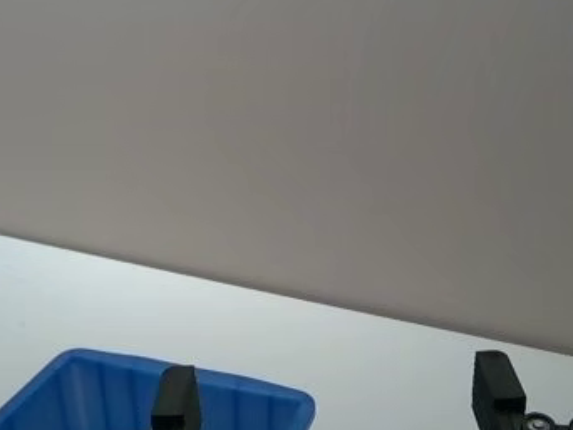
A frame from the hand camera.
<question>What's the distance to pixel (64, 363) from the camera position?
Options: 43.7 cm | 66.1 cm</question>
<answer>43.7 cm</answer>
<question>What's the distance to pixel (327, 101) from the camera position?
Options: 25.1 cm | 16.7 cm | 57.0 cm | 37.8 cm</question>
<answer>57.0 cm</answer>
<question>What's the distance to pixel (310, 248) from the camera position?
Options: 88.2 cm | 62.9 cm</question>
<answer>62.9 cm</answer>
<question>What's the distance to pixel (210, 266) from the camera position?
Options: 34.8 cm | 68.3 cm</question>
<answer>68.3 cm</answer>
